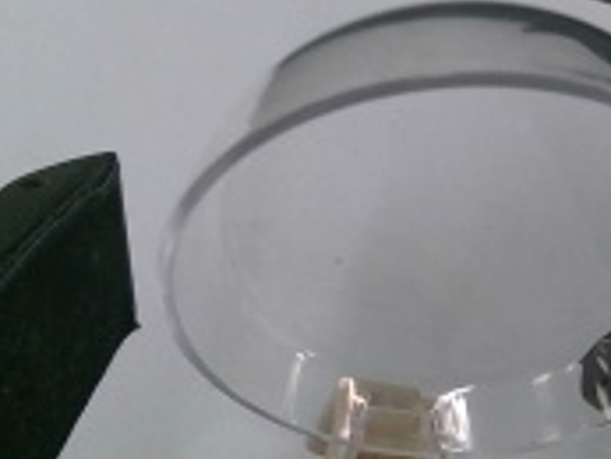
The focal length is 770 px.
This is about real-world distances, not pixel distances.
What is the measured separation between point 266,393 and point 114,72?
0.707 feet

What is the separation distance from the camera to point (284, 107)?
84 mm

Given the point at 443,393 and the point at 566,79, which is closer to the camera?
the point at 566,79

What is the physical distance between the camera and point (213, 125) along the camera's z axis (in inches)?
11.70

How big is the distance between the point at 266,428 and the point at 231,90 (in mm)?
135

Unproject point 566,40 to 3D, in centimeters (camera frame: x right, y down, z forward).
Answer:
(3.0, -2.2, 8.4)

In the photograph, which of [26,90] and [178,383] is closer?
[178,383]

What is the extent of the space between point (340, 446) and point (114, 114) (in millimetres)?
198

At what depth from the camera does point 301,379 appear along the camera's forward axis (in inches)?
4.88

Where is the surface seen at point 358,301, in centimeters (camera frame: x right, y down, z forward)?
(0.8, 1.1, 11.9)

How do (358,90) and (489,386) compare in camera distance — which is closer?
(358,90)

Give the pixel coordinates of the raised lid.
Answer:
(478, 248)

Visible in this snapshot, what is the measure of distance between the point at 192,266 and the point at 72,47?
23.5 centimetres

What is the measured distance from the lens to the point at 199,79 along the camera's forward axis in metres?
0.307

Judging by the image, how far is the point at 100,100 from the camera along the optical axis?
11.67 inches

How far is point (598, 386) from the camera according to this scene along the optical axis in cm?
11.8

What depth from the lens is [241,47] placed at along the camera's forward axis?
0.318m

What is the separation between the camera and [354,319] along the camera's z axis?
4.76 inches
